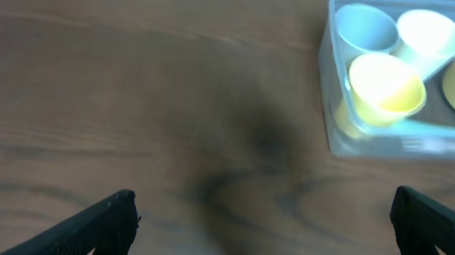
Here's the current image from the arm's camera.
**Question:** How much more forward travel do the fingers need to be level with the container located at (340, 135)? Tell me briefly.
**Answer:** 17.2 cm more.

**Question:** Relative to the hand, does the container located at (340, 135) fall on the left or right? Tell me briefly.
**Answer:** For the container located at (340, 135), it's right.

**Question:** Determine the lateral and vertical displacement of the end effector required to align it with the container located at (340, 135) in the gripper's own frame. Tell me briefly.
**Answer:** Shift 8.5 cm right and 8.0 cm down.

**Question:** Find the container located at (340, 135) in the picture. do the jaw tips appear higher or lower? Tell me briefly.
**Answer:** The jaw tips are lower in the picture.

